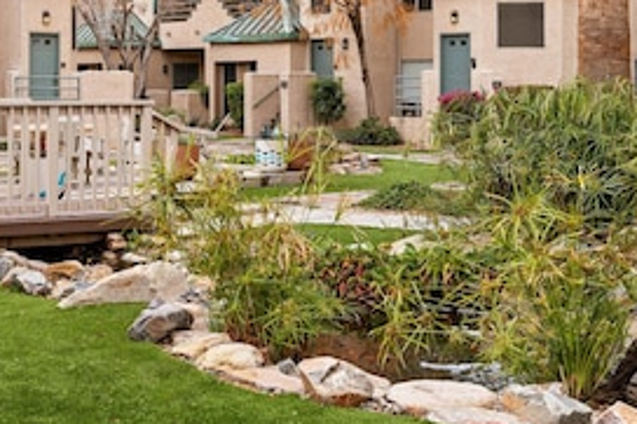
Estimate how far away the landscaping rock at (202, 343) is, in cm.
678.5
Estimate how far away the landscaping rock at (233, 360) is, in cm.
641.0
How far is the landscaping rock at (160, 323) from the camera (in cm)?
698.0
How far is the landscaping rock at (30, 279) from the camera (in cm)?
871.1
